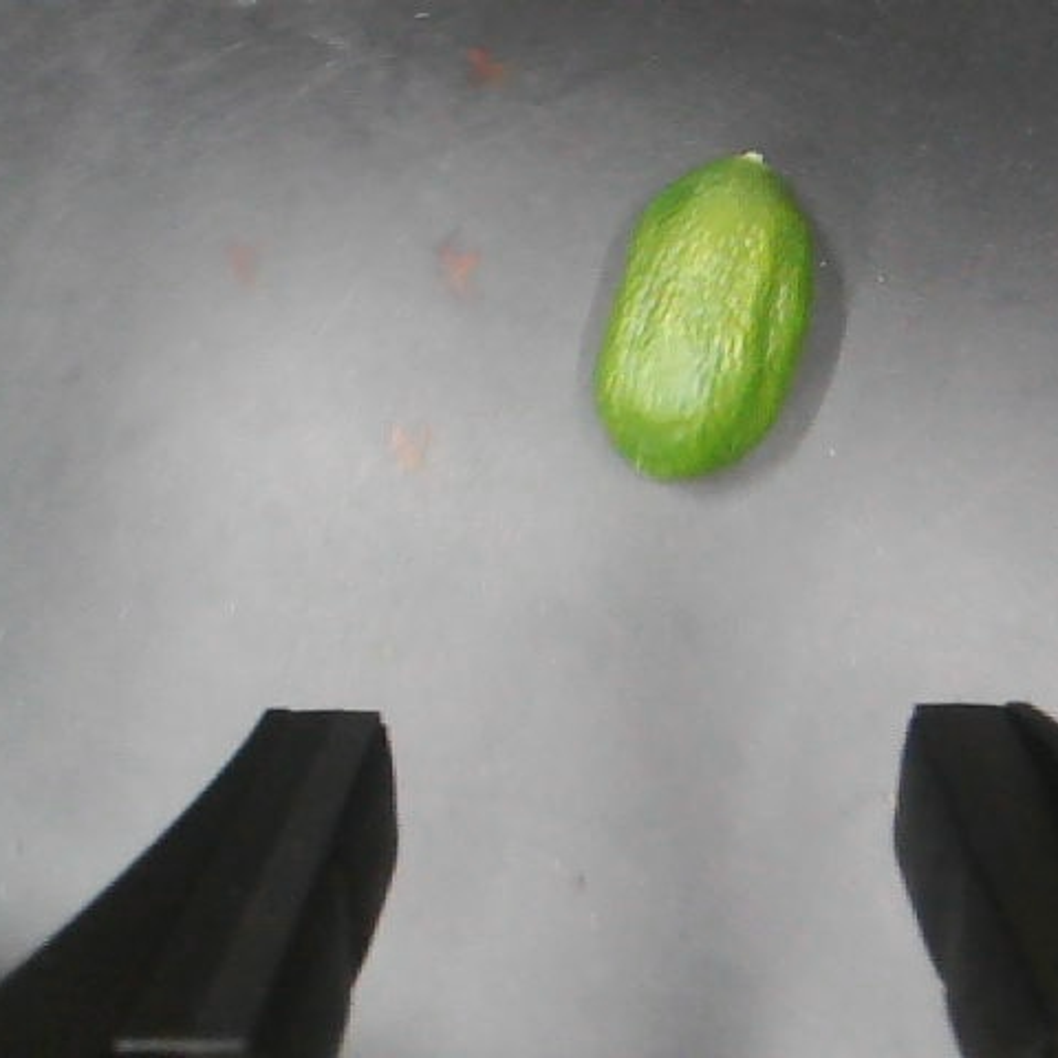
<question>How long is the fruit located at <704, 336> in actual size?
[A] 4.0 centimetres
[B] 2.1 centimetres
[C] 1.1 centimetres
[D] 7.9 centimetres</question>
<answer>D</answer>
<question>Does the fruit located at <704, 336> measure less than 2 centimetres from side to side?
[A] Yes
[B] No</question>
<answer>B</answer>
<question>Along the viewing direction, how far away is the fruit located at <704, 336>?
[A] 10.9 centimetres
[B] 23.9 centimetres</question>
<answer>B</answer>
